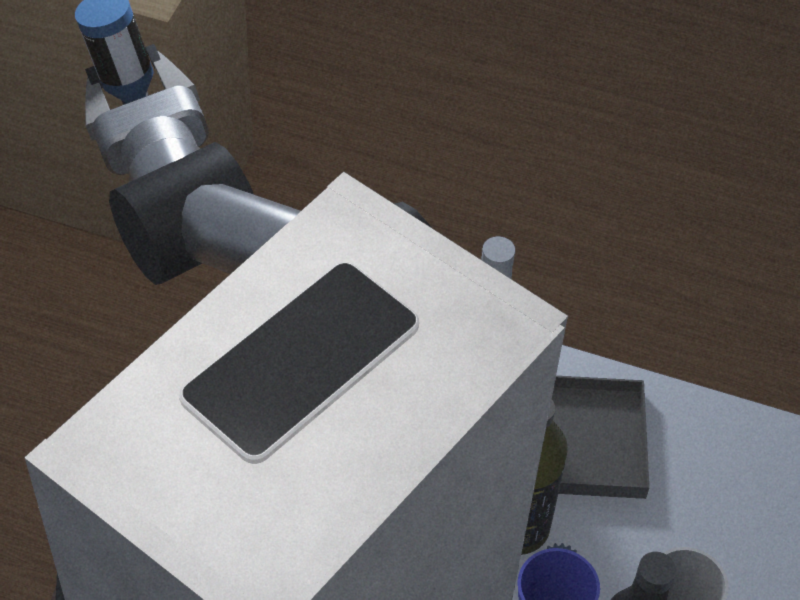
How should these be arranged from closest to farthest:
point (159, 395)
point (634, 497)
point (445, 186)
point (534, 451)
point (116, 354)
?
point (159, 395) → point (534, 451) → point (634, 497) → point (116, 354) → point (445, 186)

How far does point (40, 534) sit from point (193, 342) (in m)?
1.695

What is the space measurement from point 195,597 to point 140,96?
957 millimetres

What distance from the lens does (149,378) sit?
103.9cm

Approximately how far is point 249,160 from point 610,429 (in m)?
1.575

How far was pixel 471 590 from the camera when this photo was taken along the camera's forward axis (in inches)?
49.41

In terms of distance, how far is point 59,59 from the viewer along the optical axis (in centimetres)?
266.6

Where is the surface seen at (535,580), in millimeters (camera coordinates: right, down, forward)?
(125, 258, 1532)

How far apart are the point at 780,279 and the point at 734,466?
1.393 m

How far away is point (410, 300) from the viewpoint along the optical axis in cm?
108.2

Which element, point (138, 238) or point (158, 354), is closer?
point (158, 354)

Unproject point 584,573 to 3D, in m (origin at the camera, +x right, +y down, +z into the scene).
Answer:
(0.167, 0.248, 1.510)

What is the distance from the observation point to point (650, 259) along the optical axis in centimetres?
303.0

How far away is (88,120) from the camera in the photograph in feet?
5.638

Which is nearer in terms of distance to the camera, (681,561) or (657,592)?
(657,592)

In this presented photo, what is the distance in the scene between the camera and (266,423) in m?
1.013

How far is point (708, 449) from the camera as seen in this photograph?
66.61 inches

